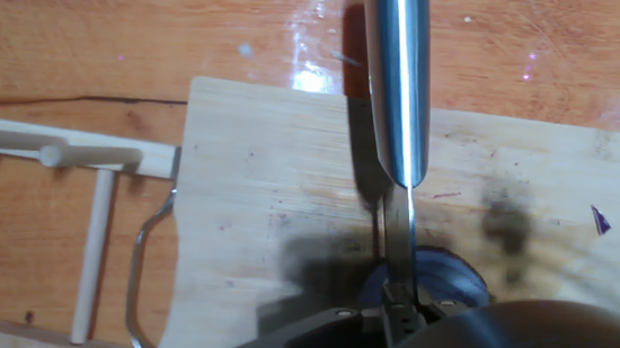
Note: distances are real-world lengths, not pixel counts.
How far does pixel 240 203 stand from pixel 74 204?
0.339ft

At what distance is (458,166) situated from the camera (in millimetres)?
291

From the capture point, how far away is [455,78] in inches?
12.13

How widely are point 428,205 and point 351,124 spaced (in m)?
0.064

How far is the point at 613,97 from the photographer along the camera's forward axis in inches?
12.10

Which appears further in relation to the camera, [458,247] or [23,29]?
[23,29]

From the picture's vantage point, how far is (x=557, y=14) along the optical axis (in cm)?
30.8

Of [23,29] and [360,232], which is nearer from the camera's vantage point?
[360,232]

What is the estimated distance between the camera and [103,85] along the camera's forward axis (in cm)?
31.0

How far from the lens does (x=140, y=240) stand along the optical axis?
1.006 ft

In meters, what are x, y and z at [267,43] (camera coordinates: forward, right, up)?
(0.309, -0.025, 0.079)

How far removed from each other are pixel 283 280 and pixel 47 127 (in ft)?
0.526

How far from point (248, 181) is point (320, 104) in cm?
6.1

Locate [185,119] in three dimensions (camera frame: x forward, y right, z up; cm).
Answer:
(30.9, -7.5, 3.3)

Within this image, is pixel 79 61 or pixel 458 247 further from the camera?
pixel 79 61

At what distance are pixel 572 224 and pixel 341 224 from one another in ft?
0.433

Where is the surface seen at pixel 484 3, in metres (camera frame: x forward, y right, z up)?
(0.308, 0.105, 0.103)

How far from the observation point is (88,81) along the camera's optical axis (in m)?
0.310

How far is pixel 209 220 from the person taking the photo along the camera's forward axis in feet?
0.956

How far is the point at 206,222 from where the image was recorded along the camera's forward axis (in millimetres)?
291

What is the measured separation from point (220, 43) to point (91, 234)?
0.445 ft
